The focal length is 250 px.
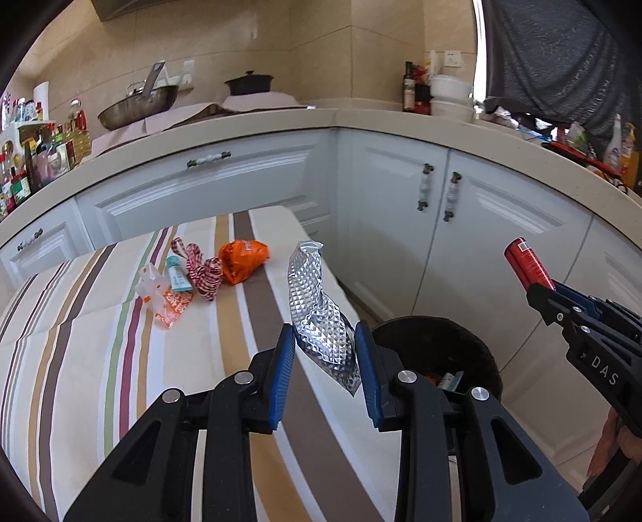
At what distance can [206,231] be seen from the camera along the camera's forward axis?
0.371m

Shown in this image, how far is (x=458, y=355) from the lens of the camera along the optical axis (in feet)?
1.374

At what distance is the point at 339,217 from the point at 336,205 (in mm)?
46

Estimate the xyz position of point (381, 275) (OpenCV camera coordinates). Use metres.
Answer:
(0.191, 0.019, 0.818)

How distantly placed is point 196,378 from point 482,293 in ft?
1.913

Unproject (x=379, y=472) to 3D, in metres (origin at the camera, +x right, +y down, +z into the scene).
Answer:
(0.034, 0.126, 0.112)

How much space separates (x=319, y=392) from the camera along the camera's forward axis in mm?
163

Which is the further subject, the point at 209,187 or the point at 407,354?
the point at 209,187

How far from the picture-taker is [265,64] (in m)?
0.869

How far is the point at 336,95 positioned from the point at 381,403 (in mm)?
1011

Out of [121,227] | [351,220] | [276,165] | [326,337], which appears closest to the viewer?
[326,337]

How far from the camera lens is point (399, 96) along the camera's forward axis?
2.706 feet

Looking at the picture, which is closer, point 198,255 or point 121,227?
point 198,255

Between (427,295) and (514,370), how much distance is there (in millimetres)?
336

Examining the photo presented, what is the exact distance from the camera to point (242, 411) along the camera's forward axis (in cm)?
6.4

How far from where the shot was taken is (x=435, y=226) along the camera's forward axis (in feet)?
1.842

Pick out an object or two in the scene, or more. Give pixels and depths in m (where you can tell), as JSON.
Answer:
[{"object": "small teal tube", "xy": [179, 275], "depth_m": 0.254}, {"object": "clear orange-printed wrapper", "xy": [163, 299]}, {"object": "bin", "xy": [478, 353], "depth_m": 0.379}, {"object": "orange crumpled bag", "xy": [243, 260], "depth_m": 0.252}, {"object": "red-and-white checked ribbon", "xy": [205, 273], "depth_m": 0.238}]

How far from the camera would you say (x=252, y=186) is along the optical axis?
661 millimetres
